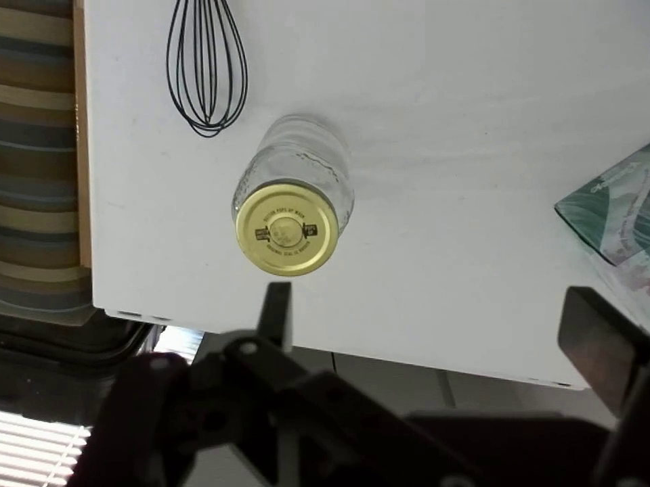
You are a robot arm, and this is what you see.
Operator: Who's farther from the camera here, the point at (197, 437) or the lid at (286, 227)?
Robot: Looks like the lid at (286, 227).
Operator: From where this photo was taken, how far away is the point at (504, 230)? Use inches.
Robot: The camera is 19.5 inches from the point at (504, 230).
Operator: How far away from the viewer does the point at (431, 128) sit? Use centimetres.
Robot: About 45.6 centimetres.
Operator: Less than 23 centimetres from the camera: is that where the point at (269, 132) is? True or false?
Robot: False.
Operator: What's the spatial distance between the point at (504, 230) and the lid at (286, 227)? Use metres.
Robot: Estimated: 0.275 metres.
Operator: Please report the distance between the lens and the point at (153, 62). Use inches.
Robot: I'd estimate 17.5 inches.
